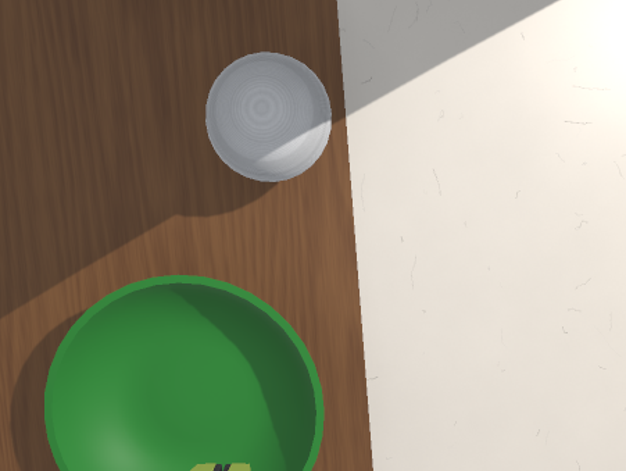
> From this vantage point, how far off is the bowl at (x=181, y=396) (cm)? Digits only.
22
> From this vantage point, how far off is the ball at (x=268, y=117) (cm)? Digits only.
18
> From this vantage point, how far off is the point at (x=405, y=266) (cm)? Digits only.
22
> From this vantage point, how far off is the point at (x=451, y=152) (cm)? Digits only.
22
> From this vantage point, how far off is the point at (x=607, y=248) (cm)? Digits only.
22
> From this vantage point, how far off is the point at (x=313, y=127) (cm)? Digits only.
18
